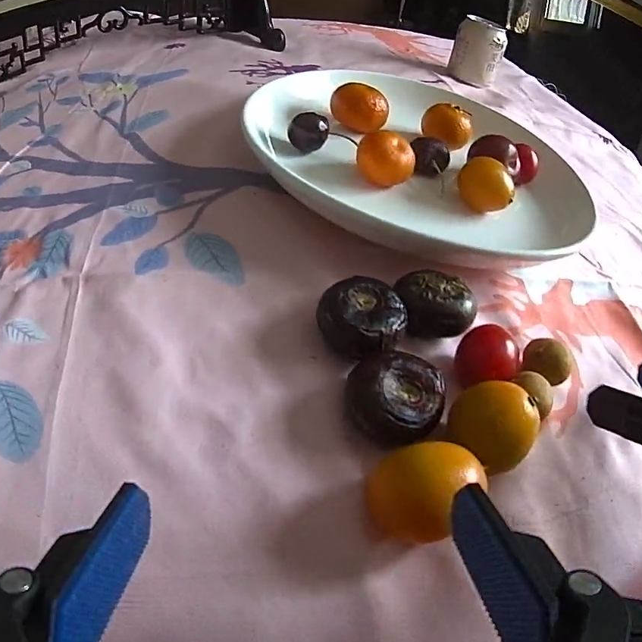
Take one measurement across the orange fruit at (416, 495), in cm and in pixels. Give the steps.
Actual span ≈ 3.9 cm
Edge pixels: (385, 534), (456, 445)
Span in pixels = √((456 - 385)² + (534 - 445)²) = 114 px
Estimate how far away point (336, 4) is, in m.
0.96
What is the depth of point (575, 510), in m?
0.17
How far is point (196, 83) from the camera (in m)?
0.36
